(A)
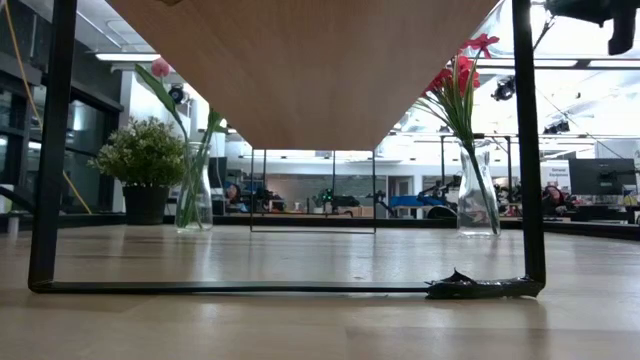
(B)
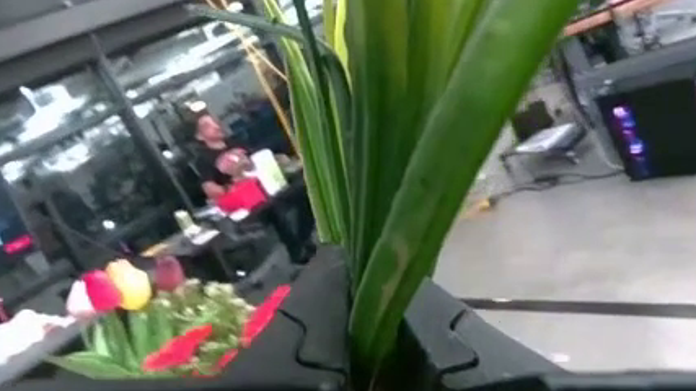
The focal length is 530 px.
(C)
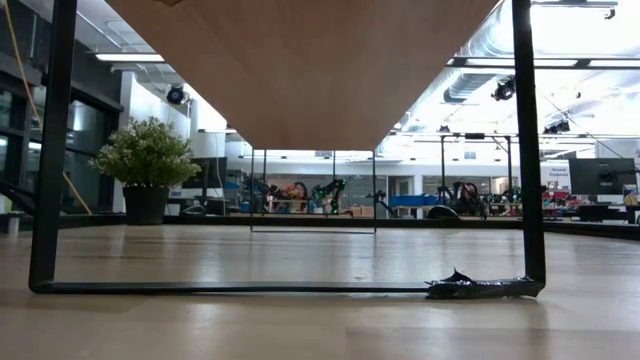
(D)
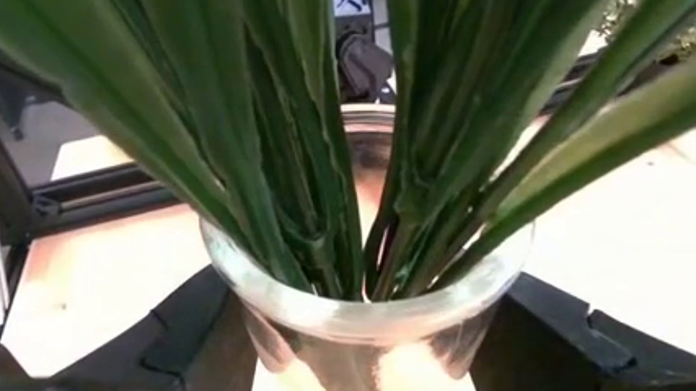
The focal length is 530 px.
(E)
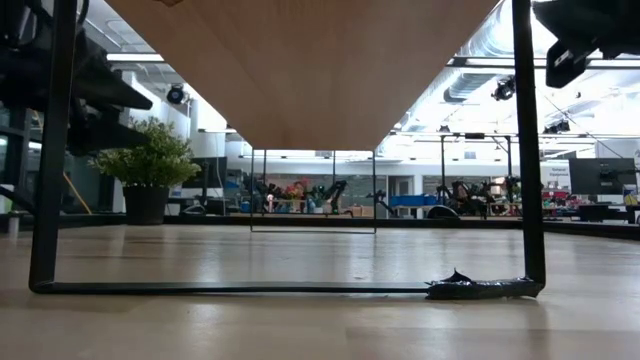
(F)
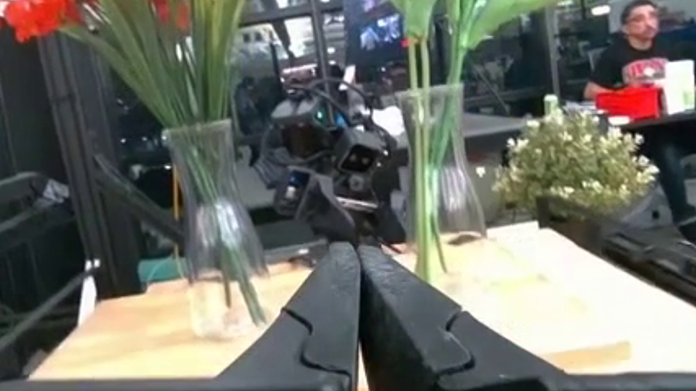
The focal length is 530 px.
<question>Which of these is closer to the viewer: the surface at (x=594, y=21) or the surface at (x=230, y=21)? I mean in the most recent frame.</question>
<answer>The surface at (x=230, y=21)</answer>
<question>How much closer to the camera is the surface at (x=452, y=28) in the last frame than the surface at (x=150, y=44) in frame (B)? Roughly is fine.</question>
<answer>365 cm</answer>
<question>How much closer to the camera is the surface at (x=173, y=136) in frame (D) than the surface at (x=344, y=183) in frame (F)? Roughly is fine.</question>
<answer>59 cm</answer>
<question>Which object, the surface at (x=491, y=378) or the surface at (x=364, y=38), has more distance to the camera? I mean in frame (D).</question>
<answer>The surface at (x=364, y=38)</answer>
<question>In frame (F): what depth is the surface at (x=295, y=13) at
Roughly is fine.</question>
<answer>348 cm</answer>
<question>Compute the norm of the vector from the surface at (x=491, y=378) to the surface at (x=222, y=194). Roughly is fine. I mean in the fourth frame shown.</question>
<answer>5 cm</answer>
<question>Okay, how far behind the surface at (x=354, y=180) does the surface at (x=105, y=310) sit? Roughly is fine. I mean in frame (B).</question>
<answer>46 cm</answer>
